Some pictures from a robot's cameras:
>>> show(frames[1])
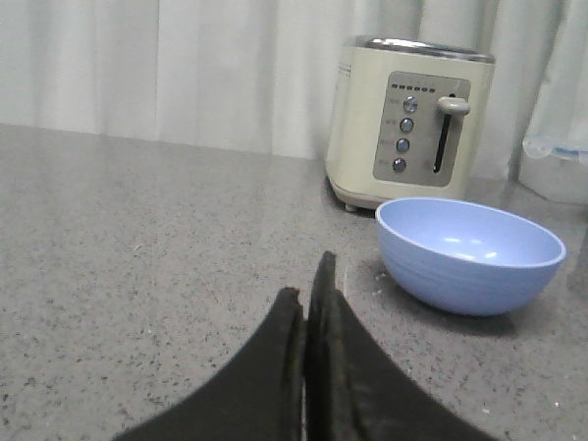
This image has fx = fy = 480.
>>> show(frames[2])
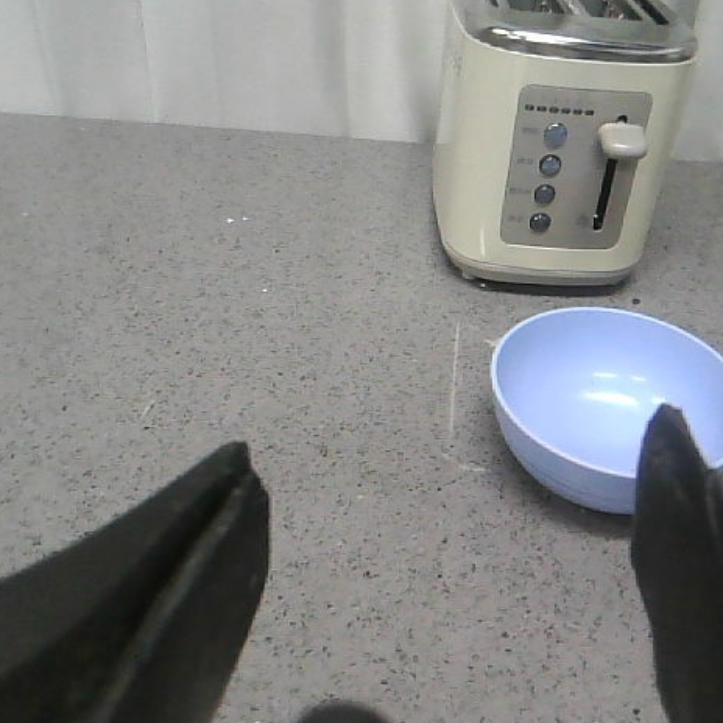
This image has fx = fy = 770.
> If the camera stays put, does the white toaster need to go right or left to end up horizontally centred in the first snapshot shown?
left
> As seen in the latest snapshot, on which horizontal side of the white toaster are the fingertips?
left
